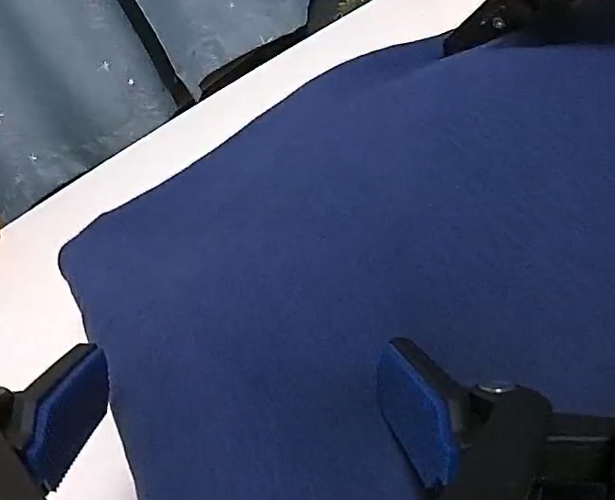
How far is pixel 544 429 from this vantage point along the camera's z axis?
9.1 centimetres

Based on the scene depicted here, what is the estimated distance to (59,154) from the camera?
1.056 meters

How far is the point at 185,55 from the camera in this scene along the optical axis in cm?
115.4

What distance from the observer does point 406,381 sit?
0.403ft

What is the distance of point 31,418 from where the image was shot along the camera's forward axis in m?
0.100

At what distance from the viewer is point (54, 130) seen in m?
1.042

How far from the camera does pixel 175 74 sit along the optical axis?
3.839ft

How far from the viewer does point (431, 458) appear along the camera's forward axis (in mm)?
110
